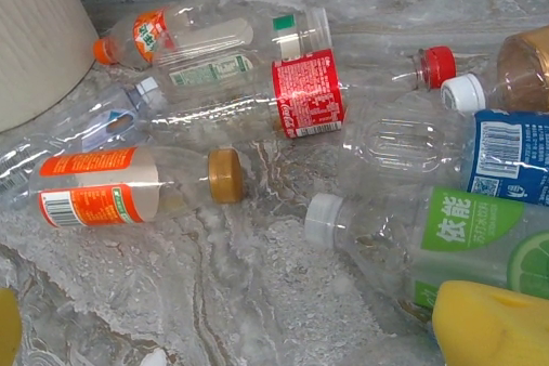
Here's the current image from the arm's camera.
[request] I wonder which is closer to the gripper fingertips, the blue-label bottle @ (x=519, y=157) or the green-label bottle @ (x=448, y=244).
[reply] the green-label bottle
[request] What is the Euclidean distance from the gripper fingertips to the red-label bottle @ (x=308, y=92)?
[reply] 23.0 cm
[request] Identify whether the orange-label bottle @ (x=107, y=190) is left or right of the gripper in the image.
[reply] left
[request] Along the approach axis, how far is the orange-capped bottle @ (x=157, y=37) ahead of the jaws?
[reply] 37.6 cm
